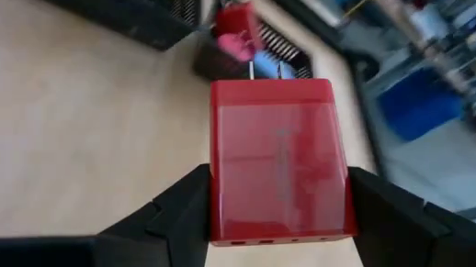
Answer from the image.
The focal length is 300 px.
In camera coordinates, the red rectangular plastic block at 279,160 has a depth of 93 millimetres.
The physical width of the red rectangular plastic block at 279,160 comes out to 43 millimetres.
